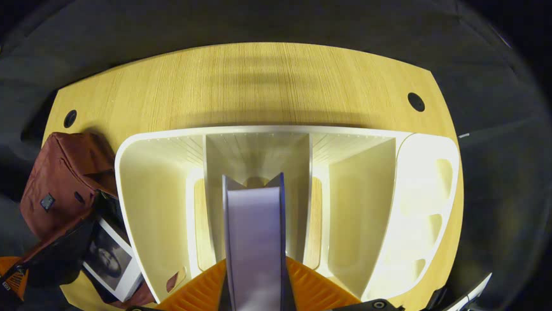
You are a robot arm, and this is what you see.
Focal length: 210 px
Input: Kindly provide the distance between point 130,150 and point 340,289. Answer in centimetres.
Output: 20.2 centimetres.
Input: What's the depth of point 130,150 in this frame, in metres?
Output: 0.150 metres.
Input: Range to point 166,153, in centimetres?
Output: 19.0 centimetres.
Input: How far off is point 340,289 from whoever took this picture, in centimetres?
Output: 8.5 centimetres.
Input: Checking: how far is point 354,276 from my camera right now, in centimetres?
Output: 19.3 centimetres.
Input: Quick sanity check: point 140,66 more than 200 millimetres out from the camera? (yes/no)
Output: Yes.
